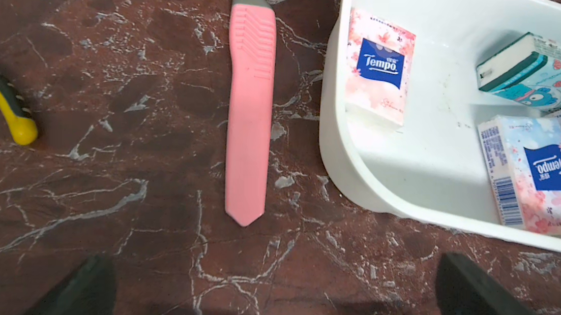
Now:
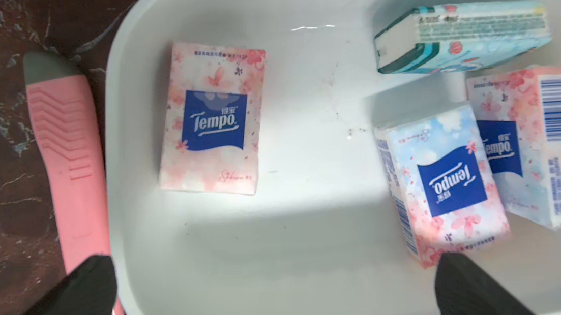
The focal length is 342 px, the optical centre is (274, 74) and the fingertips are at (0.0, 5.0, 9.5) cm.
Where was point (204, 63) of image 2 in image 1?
[377, 26]
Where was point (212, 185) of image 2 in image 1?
[376, 105]
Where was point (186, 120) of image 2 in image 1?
[361, 56]
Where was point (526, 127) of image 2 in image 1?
out of view
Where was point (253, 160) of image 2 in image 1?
[404, 101]
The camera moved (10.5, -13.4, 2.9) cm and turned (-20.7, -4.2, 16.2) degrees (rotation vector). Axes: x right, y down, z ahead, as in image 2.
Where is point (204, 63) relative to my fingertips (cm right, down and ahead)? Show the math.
In image 1: (377, 26)
Lens distortion: small
With the camera's turn undone = (377, 26) rotated by (20.7, 4.2, -16.2) degrees = (382, -153)
Shift in y = -153 - 63 = -216 px
Pixels from centre = -153 - 74 = -227 px
Depth = (focal length × move down - pixels from centre × move ahead) / shift = (342 × (-13.4) - (-227) × 2.9) / (-216) = (-4582.8 - (-658.3)) / (-216) = -3924.5 / (-216) = 18.2 cm
Right of the camera = (x - centre x) × depth / focal length = (204 - 274) × 18.2 / 342 = -3.7 cm
Down from the camera = (y - centre y) × depth / focal length = (63 - 74) × 18.2 / 342 = -0.6 cm
From the fingertips = (right, down, depth) - fingertips = (-3.7, -0.6, 18.2) - (0.0, 5.0, 9.5) = (-3.7, -5.6, 8.7) cm
Between the fingers? no
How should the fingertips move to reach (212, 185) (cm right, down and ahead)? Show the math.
In image 1: (376, 105)
Lens distortion: small
With the camera's turn undone = (376, 105) rotated by (20.7, 4.2, -16.2) degrees = (396, -57)
Shift in y = -57 - 185 = -242 px
Pixels from centre = -57 - 74 = -131 px
Depth = (focal length × move down - pixels from centre × move ahead) / shift = (342 × (-13.4) - (-131) × 2.9) / (-242) = (-4582.8 - (-379.9)) / (-242) = -4202.9 / (-242) = 17.4 cm
Right of the camera ≈ -3.1 cm
Down from the camera ≈ 5.3 cm
From the fingertips = (right, down, depth) - fingertips = (-3.1, 5.3, 17.4) - (0.0, 5.0, 9.5) = (-3.1, 0.3, 7.9) cm
Between the fingers? no
